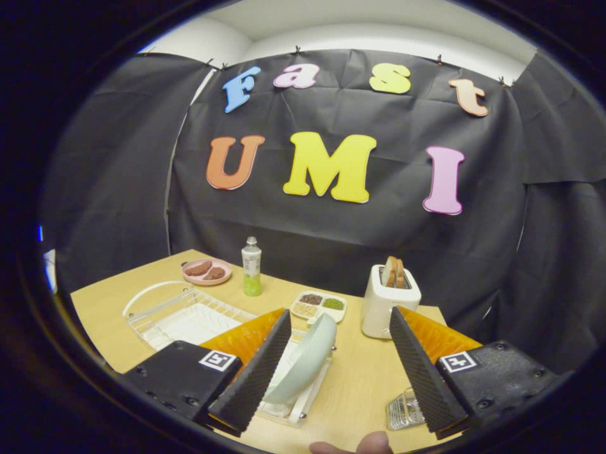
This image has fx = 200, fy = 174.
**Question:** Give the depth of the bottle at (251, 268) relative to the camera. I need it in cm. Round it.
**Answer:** Close to 61 cm.

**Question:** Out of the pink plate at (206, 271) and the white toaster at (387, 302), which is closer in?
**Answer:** Should be the white toaster.

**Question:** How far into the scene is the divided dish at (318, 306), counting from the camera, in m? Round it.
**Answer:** I'd estimate 0.58 m.

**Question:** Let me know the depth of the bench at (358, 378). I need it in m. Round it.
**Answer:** It's roughly 0.28 m from the lens.

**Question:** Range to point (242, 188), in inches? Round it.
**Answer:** I'd estimate 35 in.

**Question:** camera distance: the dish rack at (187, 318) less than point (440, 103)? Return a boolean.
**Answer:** true

